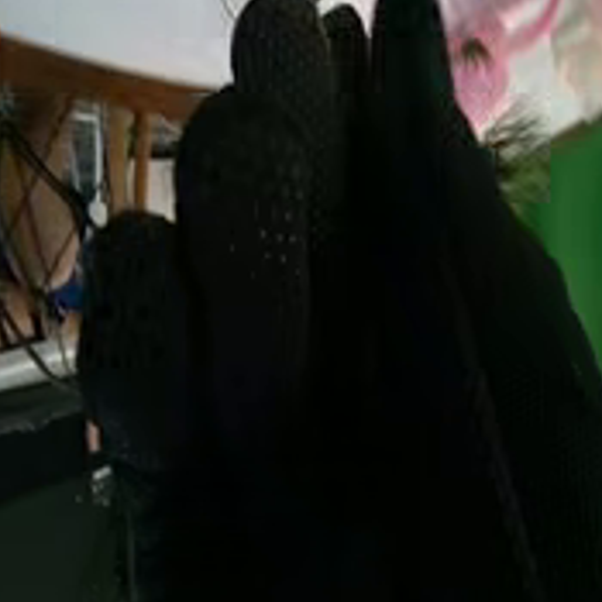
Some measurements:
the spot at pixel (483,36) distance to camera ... 17.5 centimeters
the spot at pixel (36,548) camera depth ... 60.5 centimeters
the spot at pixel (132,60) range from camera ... 15.3 centimeters
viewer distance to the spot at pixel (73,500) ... 63.7 centimeters
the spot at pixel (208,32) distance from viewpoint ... 15.0 centimeters
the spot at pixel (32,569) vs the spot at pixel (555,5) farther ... The spot at pixel (32,569)
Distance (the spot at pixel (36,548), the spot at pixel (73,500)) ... 5.7 centimeters
